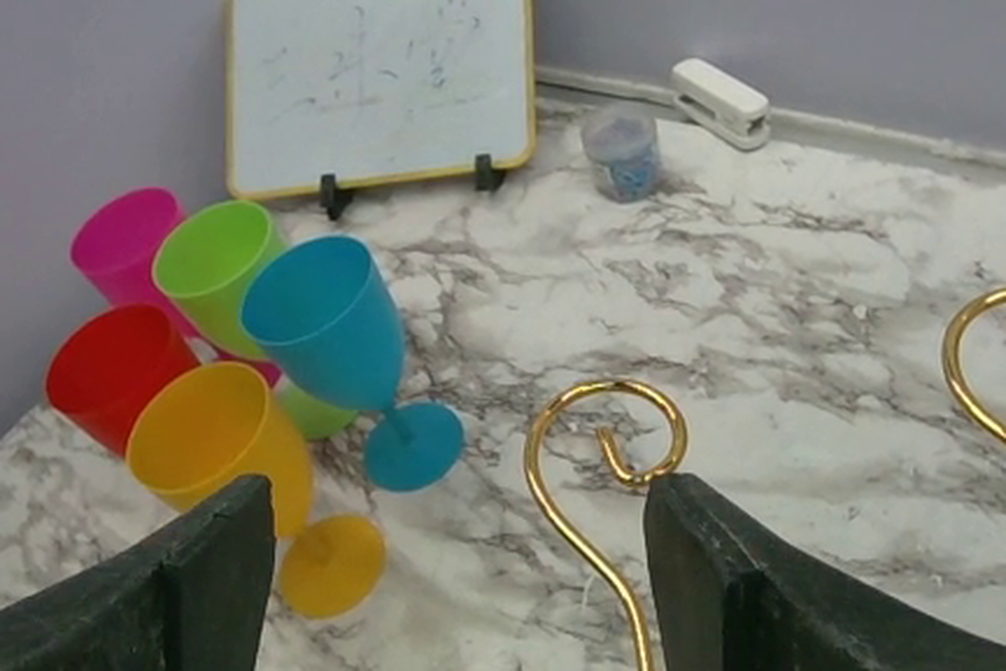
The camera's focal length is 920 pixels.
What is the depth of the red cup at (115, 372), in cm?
53.8
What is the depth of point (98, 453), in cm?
73.6
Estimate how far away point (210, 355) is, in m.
0.769
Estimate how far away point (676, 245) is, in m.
0.692
